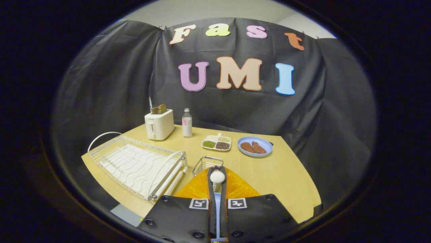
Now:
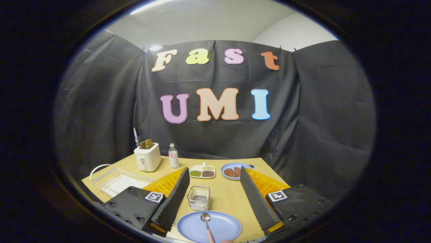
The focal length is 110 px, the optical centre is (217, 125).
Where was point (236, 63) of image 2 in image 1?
[259, 37]
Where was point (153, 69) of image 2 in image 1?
[170, 42]
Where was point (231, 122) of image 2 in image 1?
[253, 93]
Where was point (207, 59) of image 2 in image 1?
[228, 32]
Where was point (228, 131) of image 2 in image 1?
[248, 102]
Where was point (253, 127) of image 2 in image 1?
[276, 102]
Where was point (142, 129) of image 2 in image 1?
[158, 98]
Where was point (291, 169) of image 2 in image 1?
[308, 156]
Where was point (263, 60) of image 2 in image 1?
[287, 39]
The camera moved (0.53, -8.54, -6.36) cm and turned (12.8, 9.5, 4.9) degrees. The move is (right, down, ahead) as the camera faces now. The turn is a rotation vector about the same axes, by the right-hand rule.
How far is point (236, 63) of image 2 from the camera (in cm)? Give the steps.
In image 1: (259, 37)
Lens distortion: too large to triangulate
Depth by eye ≈ 91.4 cm
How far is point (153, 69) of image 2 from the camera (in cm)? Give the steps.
In image 1: (170, 42)
Lens distortion: too large to triangulate
Depth by eye ≈ 94.2 cm
